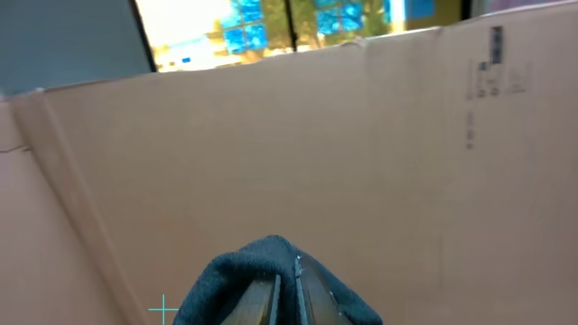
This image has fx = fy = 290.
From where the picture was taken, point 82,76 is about 230 centimetres away.
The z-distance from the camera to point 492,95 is 56 centimetres.
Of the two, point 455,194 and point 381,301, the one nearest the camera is point 455,194.
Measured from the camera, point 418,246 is 66 centimetres away.
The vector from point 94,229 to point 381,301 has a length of 75 centimetres.
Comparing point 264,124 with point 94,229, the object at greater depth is point 94,229.
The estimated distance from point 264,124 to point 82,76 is 241 centimetres.
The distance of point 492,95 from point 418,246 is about 35 centimetres.
